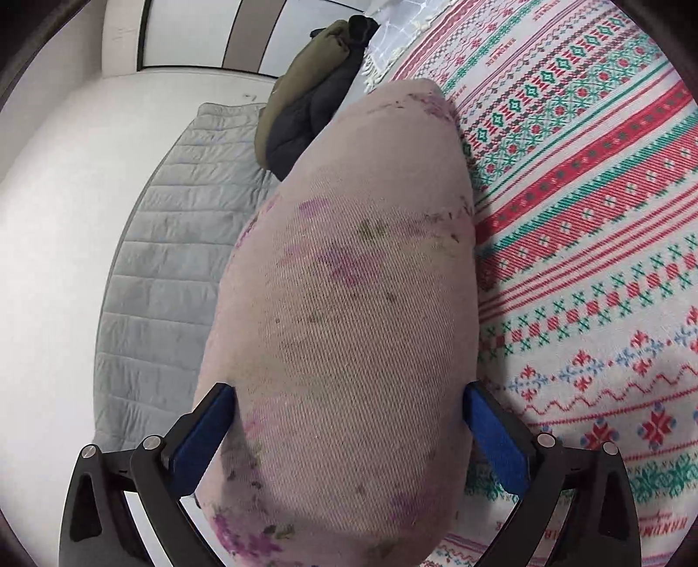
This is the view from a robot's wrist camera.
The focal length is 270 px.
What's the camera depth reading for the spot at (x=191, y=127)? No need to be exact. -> It's 968 millimetres away.
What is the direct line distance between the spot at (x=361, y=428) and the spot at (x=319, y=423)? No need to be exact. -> Looks like 14 millimetres.
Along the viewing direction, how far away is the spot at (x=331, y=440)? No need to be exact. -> Somewhere near 80 millimetres.
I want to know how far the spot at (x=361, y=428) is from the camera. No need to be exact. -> The depth is 82 millimetres.
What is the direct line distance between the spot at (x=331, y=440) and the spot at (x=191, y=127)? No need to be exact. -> Estimated: 1527 millimetres.
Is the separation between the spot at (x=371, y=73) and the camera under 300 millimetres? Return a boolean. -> False
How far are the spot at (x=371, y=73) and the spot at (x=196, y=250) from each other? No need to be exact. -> Roughly 747 millimetres.
